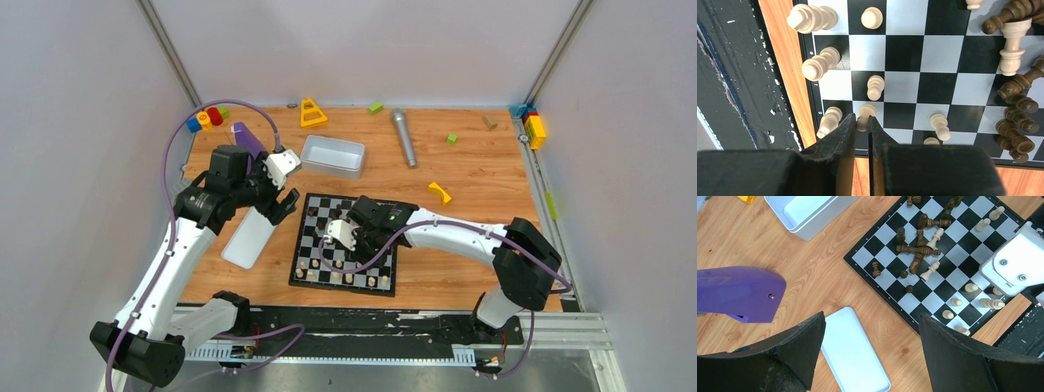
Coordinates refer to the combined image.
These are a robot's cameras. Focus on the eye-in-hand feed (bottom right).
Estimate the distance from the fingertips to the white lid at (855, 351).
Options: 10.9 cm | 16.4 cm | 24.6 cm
24.6 cm
